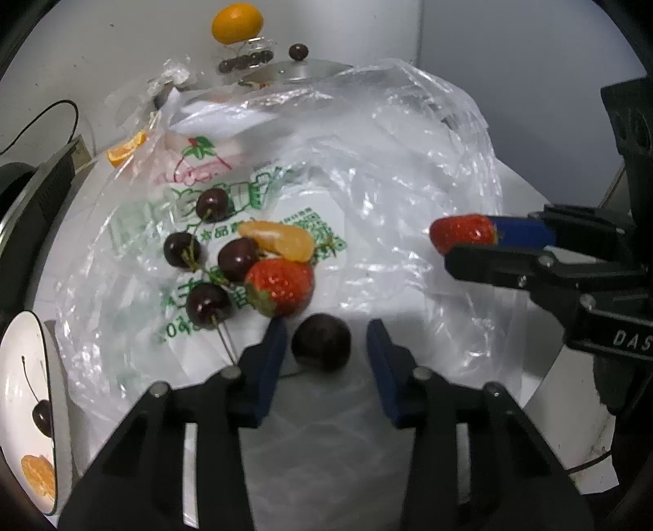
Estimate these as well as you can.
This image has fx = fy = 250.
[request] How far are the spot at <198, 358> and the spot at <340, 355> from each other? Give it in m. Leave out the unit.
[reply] 0.079
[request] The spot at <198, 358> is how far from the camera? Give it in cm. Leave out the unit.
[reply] 12.0
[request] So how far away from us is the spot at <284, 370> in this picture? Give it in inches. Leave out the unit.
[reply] 4.6
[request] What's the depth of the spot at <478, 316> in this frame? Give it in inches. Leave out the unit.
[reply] 5.1
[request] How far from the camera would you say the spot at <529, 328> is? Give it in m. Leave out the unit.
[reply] 0.122
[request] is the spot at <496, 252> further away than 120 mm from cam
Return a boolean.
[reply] False
